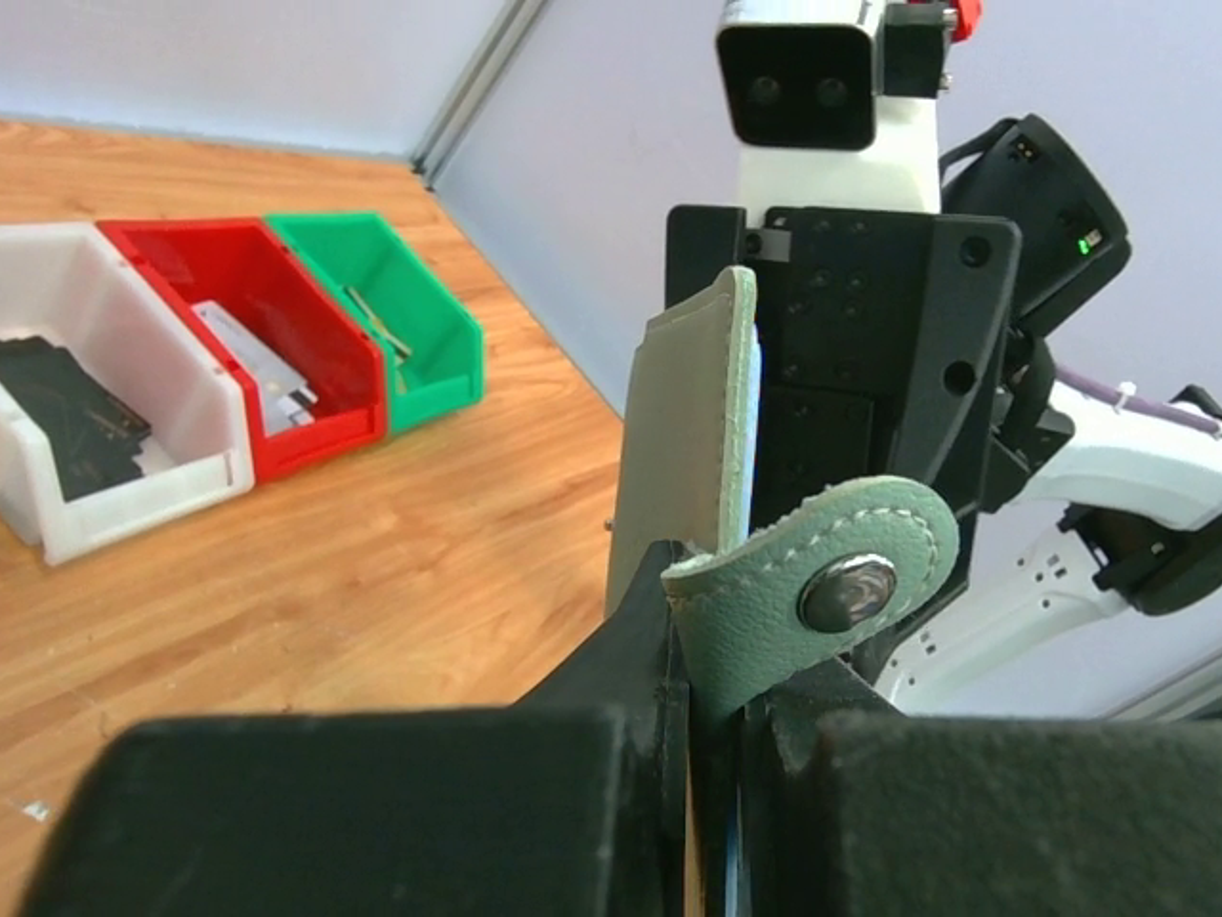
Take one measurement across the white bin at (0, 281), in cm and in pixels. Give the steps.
True size ≈ 19.1 cm
Edge pixels: (5, 225), (125, 538)
Apparent size = sqrt((125 - 5)^2 + (538 - 225)^2) = 335 px
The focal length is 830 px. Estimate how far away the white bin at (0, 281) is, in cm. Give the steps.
Depth = focal length * true size / apparent size = 830 * 19.1 / 335 = 47.3 cm
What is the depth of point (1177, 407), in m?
0.462
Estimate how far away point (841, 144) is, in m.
0.229
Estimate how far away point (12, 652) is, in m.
0.399
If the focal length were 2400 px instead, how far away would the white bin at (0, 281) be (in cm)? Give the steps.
Depth = focal length * true size / apparent size = 2400 * 19.1 / 335 = 136.8 cm
